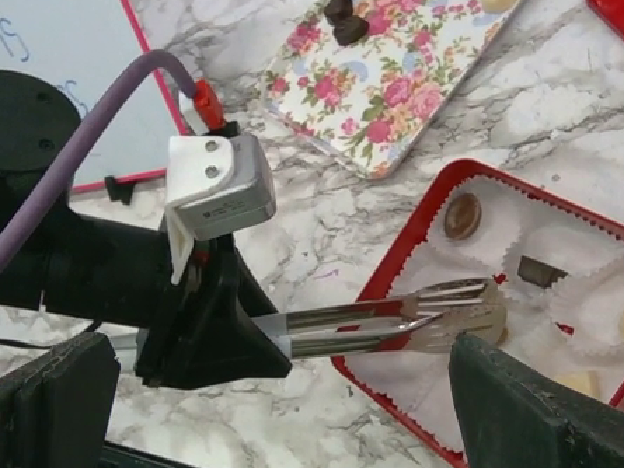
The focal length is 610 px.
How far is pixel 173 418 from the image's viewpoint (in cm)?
58.8

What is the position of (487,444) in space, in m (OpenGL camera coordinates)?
(0.034, -0.042, -0.118)

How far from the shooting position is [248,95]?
68.7 cm

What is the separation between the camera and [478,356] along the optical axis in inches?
4.91

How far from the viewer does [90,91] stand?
0.671 metres

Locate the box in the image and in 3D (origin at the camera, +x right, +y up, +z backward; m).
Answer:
(390, 269), at (0.059, -0.028, -0.465)

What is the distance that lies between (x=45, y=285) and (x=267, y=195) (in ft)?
0.411

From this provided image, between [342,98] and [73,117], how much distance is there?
0.374 meters

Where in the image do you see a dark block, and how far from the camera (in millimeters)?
(539, 272), 422 millimeters

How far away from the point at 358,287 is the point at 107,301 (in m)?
0.257

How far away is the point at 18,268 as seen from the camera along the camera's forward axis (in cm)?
29.3

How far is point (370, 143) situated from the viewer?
56.7 centimetres

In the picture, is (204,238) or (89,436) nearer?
(89,436)

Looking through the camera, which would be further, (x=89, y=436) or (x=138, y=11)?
(x=138, y=11)

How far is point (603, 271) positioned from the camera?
401 mm

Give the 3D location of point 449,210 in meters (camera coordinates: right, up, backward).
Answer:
(0.106, 0.017, -0.478)

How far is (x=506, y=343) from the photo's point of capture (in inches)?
16.83

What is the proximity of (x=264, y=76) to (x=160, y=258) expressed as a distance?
1.274 feet

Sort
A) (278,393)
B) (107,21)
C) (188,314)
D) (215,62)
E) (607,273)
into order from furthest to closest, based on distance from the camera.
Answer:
(215,62)
(107,21)
(278,393)
(607,273)
(188,314)
